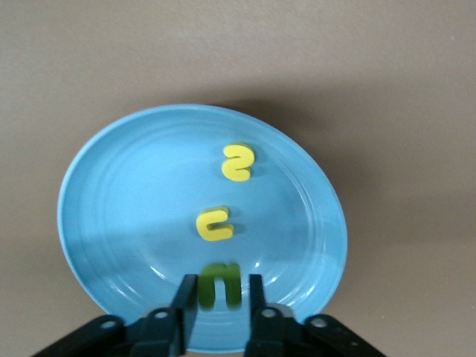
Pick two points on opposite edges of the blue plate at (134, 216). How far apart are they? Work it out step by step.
Physical size ≈ 19.2 cm
Edges: (70, 165), (337, 286)
Size in pixels = √((337 - 70)² + (286 - 165)²) = 293 px
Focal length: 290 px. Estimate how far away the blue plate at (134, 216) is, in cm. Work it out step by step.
Depth = focal length · physical size / size in pixels = 290 · 19.2 / 293 = 19.0 cm
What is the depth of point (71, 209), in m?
0.196
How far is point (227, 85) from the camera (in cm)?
17.8
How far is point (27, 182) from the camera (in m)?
0.210
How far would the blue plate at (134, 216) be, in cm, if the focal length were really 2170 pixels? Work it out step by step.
Depth = focal length · physical size / size in pixels = 2170 · 19.2 / 293 = 142.2 cm
